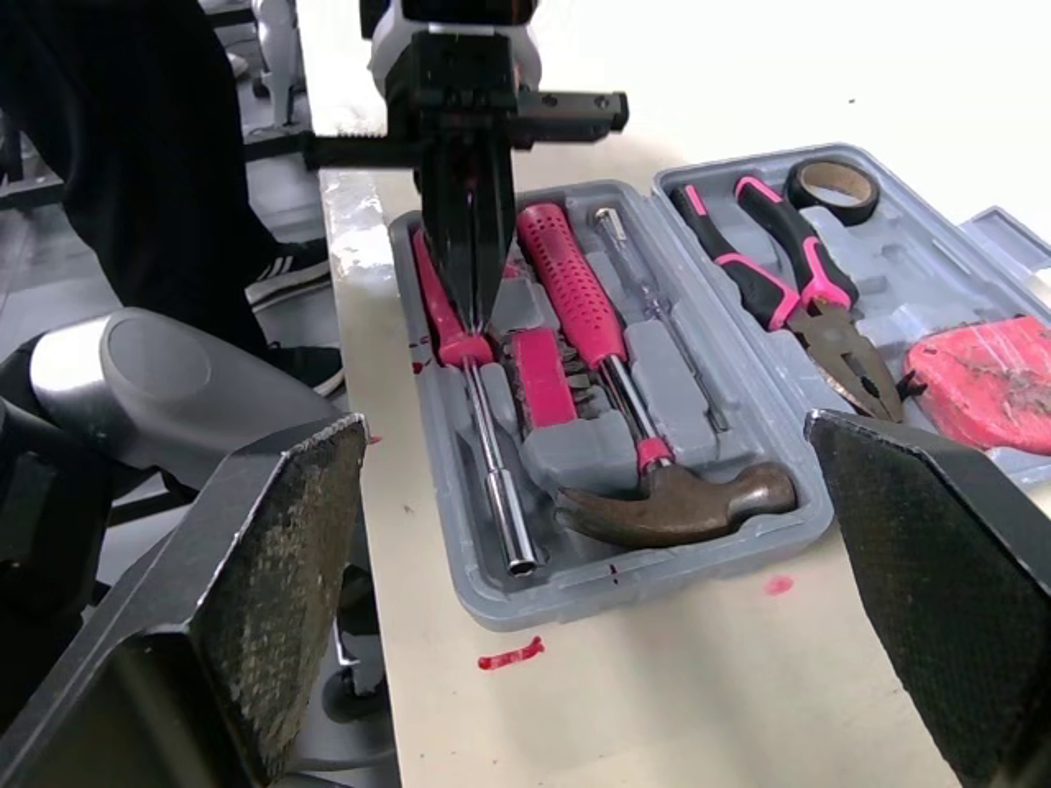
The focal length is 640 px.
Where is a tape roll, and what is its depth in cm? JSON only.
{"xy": [841, 187], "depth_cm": 30.6}
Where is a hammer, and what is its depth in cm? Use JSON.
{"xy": [683, 509], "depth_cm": 19.5}
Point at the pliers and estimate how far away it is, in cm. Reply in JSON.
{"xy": [815, 312], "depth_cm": 25.4}
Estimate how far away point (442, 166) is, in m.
0.226
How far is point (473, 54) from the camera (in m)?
0.212
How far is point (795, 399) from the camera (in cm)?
22.0
